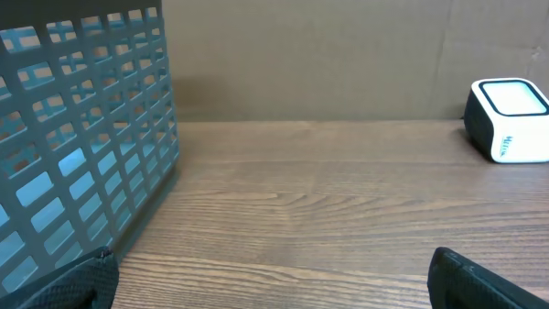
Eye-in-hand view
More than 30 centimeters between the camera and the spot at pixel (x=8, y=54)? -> no
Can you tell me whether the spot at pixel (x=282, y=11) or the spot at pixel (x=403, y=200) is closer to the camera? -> the spot at pixel (x=403, y=200)
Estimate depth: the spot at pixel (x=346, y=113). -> 62.6 centimeters
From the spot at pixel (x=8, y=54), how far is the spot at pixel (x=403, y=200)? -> 40.4 centimeters
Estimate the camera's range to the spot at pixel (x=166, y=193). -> 42.2 centimeters
